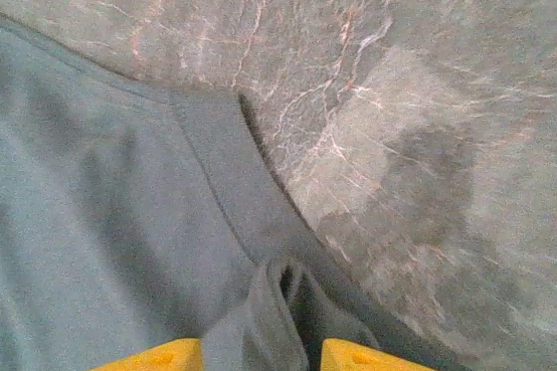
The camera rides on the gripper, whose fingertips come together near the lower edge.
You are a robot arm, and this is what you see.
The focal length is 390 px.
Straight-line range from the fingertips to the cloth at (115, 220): 11.7 centimetres.
